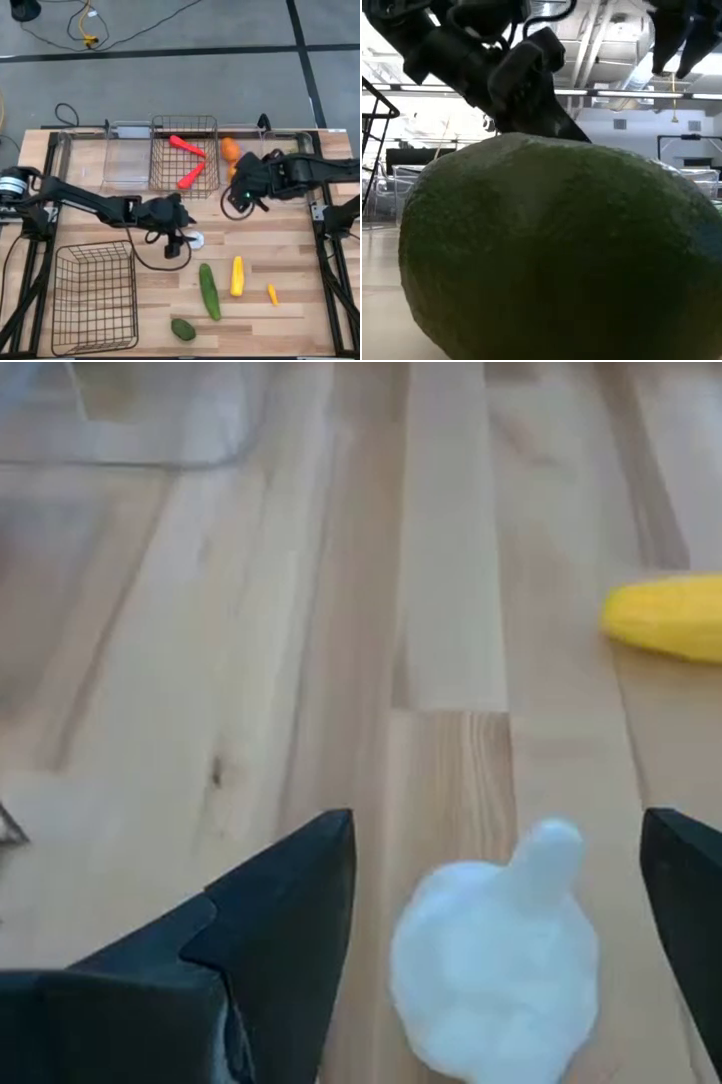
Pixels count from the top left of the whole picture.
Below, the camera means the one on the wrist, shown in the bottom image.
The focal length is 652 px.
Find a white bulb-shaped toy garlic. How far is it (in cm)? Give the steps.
Pixel: (498, 960)
Endpoints: (392, 950), (598, 950)
Span in the image = 598 - 392 = 206 px
True span ≈ 5.2 cm
Distance = focal length * true span / span in the image = 652 * 5.2 / 206 = 16.5 cm
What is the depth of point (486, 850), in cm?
21.2
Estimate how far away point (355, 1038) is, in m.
0.178
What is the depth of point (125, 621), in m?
0.265
